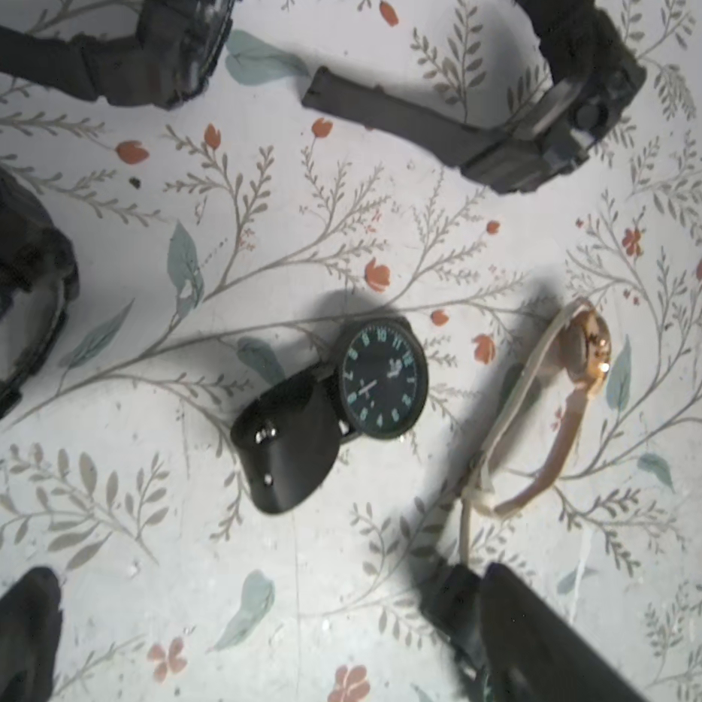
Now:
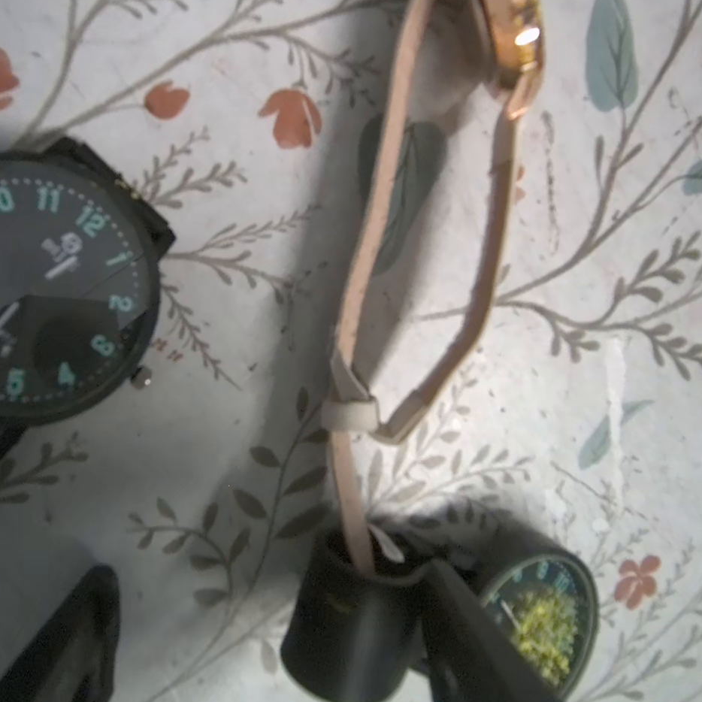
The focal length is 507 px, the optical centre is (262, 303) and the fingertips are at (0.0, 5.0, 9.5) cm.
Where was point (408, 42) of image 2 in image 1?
[545, 343]
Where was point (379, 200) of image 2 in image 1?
[514, 404]
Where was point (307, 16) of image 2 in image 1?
[503, 308]
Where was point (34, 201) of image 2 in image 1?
[392, 340]
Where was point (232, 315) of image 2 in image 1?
[431, 427]
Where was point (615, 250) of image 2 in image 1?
[600, 480]
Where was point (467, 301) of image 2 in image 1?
[537, 471]
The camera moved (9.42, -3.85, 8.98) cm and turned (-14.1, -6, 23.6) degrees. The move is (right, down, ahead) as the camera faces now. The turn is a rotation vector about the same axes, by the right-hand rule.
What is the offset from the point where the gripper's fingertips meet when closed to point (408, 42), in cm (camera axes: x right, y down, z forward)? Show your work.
In image 1: (545, 343)
Lens distortion: small
With the camera's turn undone = (545, 343) rotated by (14.1, 6, -23.6) degrees = (596, 77)
Disparity in x = 596 - 408 = 188 px
Pixels from centre = 596 - 262 = 334 px
Depth = (focal length · move right - pixels from centre · move ahead) / disparity = (507 · 9.42 - 334 · 8.98) / 188 = (4775.94 - 2999.32) / 188 = 1776.62 / 188 = 9.5 cm
Right of the camera ≈ 2.7 cm
Down from the camera ≈ -4.6 cm
From the fingertips = (right, down, depth) - fingertips = (2.7, -4.6, 9.5) - (0.0, 5.0, 9.5) = (2.7, -9.6, 0.0) cm
Between the fingers? no
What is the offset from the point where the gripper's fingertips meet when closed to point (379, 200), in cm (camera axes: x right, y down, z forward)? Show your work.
In image 1: (514, 404)
Lens distortion: small
With the camera's turn undone = (514, 404) rotated by (14.1, 6, -23.6) degrees = (580, 156)
Disparity in x = 580 - 379 = 201 px
Pixels from centre = 580 - 262 = 318 px
Depth = (focal length · move right - pixels from centre · move ahead) / disparity = (507 · 9.42 - 318 · 8.98) / 201 = (4775.94 - 2855.64) / 201 = 1920.3 / 201 = 9.6 cm
Right of the camera = (x - centre x) · depth / focal length = (379 - 262) · 9.6 / 507 = 2.2 cm
Down from the camera = (y - centre y) · depth / focal length = (200 - 303) · 9.6 / 507 = -2.0 cm
From the fingertips = (right, down, depth) - fingertips = (2.2, -2.0, 9.6) - (0.0, 5.0, 9.5) = (2.2, -7.0, 0.1) cm
Between the fingers? no
